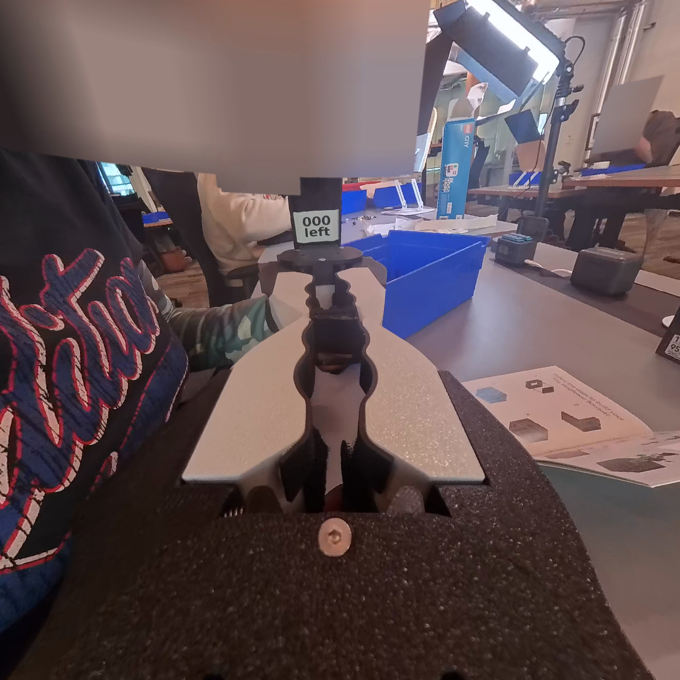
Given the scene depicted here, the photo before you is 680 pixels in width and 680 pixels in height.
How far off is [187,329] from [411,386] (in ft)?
1.03

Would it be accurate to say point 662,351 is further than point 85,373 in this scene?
Yes

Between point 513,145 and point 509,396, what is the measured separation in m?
6.44

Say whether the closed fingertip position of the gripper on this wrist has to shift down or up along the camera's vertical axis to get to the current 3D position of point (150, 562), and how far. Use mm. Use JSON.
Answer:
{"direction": "down", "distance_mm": 44}

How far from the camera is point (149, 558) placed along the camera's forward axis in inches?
1.98

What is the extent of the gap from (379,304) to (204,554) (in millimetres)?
141

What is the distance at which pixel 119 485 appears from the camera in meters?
0.06

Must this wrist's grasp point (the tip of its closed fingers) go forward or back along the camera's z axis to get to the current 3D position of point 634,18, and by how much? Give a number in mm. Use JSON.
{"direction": "forward", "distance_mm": 3525}

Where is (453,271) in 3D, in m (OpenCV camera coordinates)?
(0.166, -0.101, 0.417)

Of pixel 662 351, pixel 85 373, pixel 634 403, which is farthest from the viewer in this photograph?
pixel 662 351

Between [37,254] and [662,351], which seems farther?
[662,351]

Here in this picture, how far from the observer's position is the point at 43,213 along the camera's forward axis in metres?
0.18

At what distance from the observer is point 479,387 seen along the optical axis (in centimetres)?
30.7

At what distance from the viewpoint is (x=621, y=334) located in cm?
36.6

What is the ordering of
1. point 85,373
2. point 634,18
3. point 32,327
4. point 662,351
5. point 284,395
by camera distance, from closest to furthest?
1. point 284,395
2. point 32,327
3. point 85,373
4. point 662,351
5. point 634,18

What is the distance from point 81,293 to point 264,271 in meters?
0.12

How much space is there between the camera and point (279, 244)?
3.198 ft

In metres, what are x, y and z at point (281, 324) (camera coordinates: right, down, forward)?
(-0.033, -0.009, 0.160)

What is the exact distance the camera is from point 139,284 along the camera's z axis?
0.802ft

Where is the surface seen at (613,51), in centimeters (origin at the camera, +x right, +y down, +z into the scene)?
(375.2, -395.6, 391.3)

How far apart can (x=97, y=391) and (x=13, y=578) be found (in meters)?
0.09

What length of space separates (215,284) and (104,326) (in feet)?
3.29

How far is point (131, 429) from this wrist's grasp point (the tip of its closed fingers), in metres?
0.17

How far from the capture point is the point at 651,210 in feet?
6.31

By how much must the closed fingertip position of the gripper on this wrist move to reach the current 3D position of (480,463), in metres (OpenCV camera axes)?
(0.035, 0.037, -0.078)

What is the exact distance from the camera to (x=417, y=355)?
103mm

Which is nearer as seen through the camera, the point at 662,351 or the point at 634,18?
the point at 662,351
